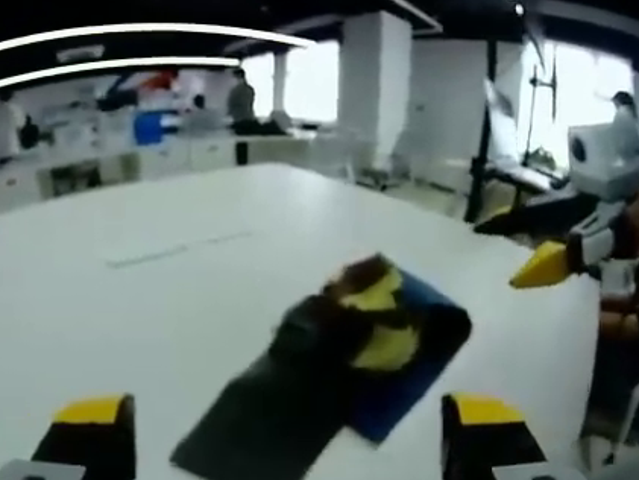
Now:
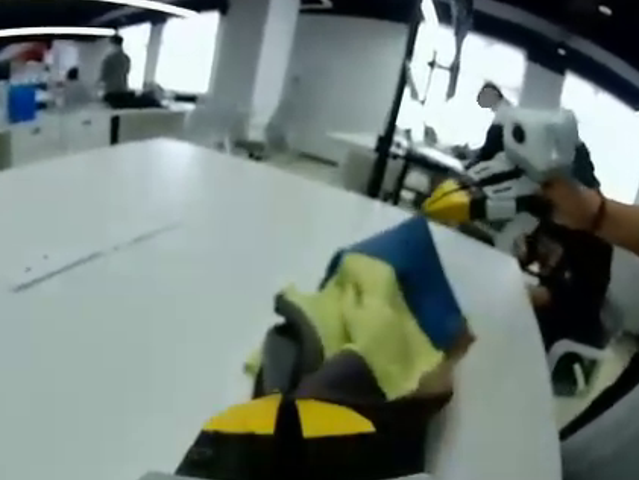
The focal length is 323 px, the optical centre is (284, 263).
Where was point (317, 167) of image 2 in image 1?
[439, 196]
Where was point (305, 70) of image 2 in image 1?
[427, 97]
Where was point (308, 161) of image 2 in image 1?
[435, 191]
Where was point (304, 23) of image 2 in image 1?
[419, 49]
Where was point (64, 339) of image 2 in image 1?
[135, 299]
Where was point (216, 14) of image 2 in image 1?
[334, 43]
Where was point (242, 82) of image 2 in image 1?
[366, 111]
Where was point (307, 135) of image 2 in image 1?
[430, 164]
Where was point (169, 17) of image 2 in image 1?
[289, 47]
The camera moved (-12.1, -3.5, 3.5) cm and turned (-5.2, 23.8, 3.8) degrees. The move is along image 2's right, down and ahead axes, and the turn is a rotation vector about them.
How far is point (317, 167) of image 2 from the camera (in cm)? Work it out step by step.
Same point in image 1: (439, 196)
Lens distortion: too large to triangulate
Depth by eye ~ 428.9 cm
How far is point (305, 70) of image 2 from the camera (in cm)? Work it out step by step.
Same point in image 1: (427, 97)
Lens distortion: too large to triangulate
Depth by eye ~ 417.0 cm
